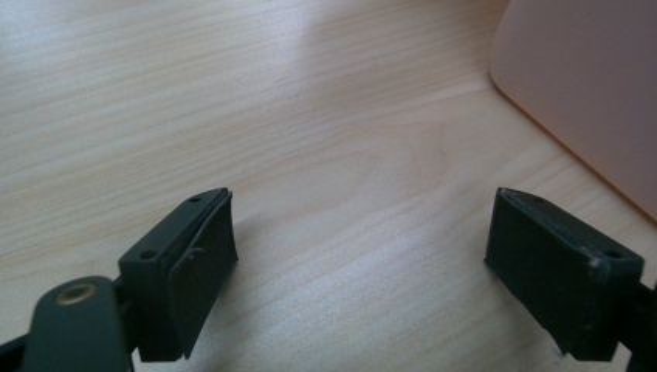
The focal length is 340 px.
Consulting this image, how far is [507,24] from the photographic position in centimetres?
12.0

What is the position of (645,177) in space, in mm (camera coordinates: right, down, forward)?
(98, -3, 103)

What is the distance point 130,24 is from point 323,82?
0.321 ft

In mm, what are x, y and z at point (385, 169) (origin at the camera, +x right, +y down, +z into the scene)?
(20, -6, 119)

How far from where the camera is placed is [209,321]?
3.74 inches

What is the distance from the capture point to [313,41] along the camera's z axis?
15.2cm

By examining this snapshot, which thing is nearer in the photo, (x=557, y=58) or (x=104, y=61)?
(x=557, y=58)

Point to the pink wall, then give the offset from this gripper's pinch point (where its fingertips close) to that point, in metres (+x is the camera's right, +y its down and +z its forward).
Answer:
(589, 86), offset (0.073, -0.039, -0.009)

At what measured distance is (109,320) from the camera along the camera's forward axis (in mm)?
52

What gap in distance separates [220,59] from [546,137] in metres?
0.135

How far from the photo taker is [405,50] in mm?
149

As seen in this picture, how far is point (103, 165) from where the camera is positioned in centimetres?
11.9

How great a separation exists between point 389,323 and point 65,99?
14.8cm

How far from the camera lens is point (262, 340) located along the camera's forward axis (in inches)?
3.65

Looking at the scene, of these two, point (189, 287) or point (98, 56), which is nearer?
point (189, 287)

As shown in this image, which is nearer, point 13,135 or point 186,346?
point 186,346

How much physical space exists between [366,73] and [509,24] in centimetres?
5.5

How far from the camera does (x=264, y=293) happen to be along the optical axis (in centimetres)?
9.9
